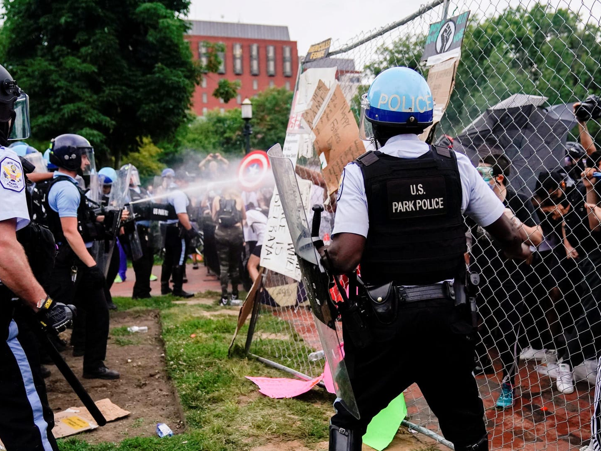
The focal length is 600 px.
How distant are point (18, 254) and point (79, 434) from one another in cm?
199

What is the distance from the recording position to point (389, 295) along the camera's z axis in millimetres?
2551

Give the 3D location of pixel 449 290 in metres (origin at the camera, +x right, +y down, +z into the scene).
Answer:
(0.65, 0.28, 2.61)

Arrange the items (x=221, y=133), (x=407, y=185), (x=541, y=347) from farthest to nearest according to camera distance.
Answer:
(x=221, y=133)
(x=541, y=347)
(x=407, y=185)

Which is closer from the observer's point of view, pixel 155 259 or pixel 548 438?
pixel 548 438

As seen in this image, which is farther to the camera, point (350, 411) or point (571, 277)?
point (571, 277)

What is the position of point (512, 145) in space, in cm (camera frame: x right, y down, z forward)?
(167, -63, 468)

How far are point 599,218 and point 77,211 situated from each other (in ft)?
13.4

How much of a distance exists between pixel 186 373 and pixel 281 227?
64.4 inches

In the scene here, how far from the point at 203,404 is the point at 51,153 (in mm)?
2611

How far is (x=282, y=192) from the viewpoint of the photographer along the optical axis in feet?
9.80

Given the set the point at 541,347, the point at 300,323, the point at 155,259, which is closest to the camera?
the point at 541,347

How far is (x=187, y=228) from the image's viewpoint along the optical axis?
9.94 m

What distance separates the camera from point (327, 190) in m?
4.57

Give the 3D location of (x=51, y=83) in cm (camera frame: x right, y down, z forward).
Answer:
(-856, -489, 2113)

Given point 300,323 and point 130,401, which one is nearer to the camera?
point 130,401

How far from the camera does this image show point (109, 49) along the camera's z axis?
2150 centimetres

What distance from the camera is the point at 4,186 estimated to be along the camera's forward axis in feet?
9.10

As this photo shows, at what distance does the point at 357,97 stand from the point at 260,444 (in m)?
2.82

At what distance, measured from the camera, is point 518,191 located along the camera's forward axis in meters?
4.30

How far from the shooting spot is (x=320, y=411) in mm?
4502

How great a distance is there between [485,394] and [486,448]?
205 cm

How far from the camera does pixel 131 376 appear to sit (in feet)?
18.8
